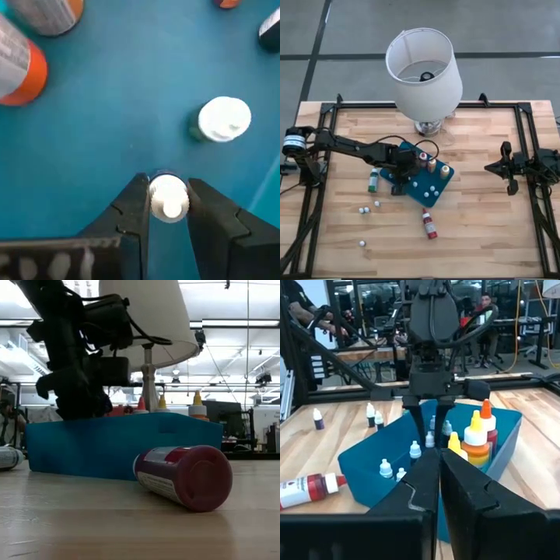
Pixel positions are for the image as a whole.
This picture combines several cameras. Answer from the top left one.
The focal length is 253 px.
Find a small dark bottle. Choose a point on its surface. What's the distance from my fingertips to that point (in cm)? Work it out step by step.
Where the fingertips would meet: pixel (171, 186), depth ≈ 11.0 cm
Small dark bottle: pixel (168, 197), depth ≈ 8.7 cm
Forward = object depth - fingertip depth = 8.7 - 11.0 = -2.3 cm
Right of the fingertips ≈ -0.3 cm
Down from the fingertips ≈ 0.0 cm
Distance = √(forward² + right² + down²) = √((-2.3)² + (-0.3)² + 0.0²) = 2.3 cm
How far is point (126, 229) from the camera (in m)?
0.061
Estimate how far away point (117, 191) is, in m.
0.133
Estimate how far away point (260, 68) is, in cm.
13.5
